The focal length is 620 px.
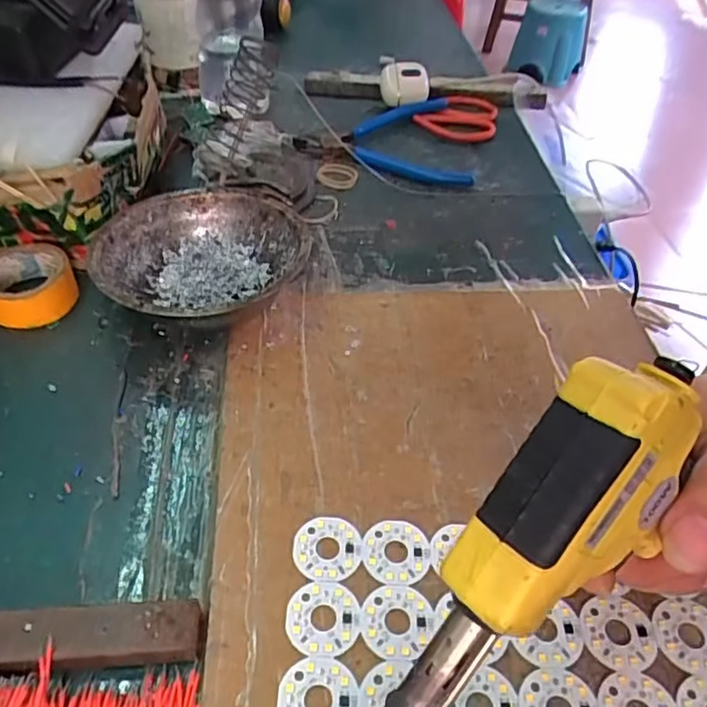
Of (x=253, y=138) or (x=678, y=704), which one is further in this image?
(x=253, y=138)

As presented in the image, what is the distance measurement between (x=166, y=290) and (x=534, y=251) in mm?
262

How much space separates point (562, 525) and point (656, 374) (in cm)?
5.8

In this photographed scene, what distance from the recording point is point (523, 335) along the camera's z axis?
0.385 m

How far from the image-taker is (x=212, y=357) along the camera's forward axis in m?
0.363

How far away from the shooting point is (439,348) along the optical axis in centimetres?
37.2

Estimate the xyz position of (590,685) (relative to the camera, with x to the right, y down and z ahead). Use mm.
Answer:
(93, 131, 244)

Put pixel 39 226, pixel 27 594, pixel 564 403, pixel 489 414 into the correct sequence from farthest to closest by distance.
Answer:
pixel 39 226, pixel 489 414, pixel 27 594, pixel 564 403

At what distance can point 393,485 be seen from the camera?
11.96 inches

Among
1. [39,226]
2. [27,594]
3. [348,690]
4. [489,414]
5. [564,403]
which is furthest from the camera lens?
[39,226]

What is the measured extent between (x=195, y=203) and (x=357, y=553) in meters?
0.261

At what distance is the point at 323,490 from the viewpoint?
0.300 m

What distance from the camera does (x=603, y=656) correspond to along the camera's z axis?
0.251m

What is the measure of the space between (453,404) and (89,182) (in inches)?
10.19

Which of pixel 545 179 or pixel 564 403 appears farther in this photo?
pixel 545 179

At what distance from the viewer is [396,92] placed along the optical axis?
0.576 meters

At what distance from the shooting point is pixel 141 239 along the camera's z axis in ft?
1.325

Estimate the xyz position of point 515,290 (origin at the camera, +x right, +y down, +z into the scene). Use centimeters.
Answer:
(10.9, -4.3, 41.9)

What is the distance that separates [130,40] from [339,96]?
222 millimetres

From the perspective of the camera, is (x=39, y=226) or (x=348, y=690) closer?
(x=348, y=690)

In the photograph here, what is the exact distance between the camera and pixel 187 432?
1.067 feet

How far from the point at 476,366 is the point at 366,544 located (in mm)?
134

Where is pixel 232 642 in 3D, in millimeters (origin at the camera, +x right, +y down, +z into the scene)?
(-49, 116, 249)
